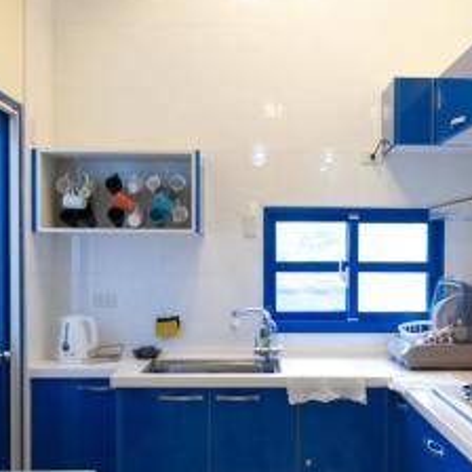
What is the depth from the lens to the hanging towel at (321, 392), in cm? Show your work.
Edge pixels: (285, 390), (366, 390)
Physical size across the view: about 35.8 cm
Size in pixels = 366 - 285 = 81 px
Focal length: about 660 px
Distance from the camera = focal length * physical size / size in pixels = 660 * 35.8 / 81 = 291.7 cm
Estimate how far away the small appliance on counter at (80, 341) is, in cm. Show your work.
Edge pixels: (77, 314), (77, 362)
Physical size across the view: about 23.2 cm
Size in pixels = 362 - 314 = 48 px
Distance from the camera = focal length * physical size / size in pixels = 660 * 23.2 / 48 = 319.0 cm
